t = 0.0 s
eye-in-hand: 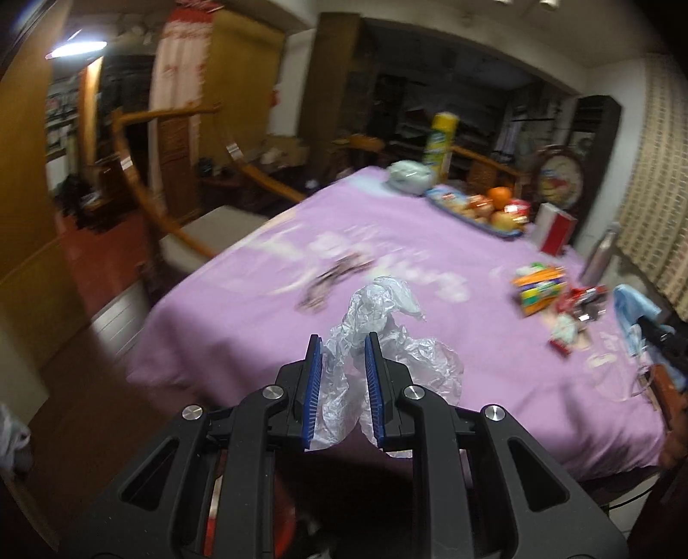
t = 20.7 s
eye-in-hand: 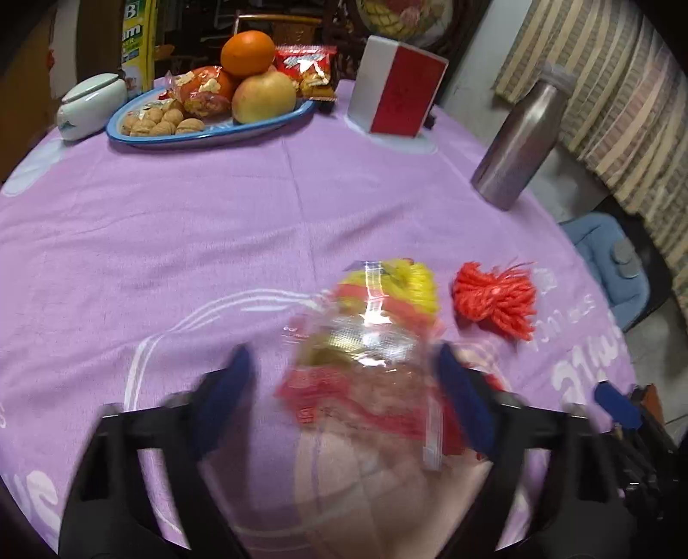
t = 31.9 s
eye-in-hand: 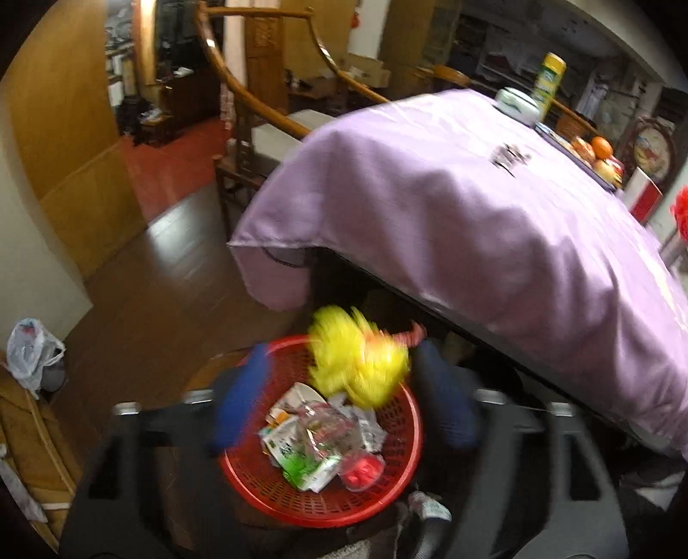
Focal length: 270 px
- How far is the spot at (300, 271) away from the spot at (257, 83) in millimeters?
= 811
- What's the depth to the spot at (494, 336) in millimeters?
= 199
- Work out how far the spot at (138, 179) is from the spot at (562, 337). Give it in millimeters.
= 2486
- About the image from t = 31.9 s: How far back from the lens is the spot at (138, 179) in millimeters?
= 1576
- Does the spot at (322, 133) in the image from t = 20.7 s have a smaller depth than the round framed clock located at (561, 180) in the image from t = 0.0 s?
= Yes.
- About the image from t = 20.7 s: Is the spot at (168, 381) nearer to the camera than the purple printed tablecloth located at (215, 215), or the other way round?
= spot at (168, 381)
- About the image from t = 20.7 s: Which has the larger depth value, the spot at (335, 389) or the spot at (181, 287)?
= spot at (181, 287)
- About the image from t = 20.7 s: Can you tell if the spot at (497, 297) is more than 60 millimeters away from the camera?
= Yes.
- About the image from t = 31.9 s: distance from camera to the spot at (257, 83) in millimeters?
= 703
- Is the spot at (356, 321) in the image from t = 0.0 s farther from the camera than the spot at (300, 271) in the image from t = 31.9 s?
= No.
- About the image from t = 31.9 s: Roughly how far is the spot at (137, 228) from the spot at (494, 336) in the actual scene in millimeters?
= 1625
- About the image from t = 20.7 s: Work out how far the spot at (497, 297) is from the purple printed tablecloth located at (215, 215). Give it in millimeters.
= 206
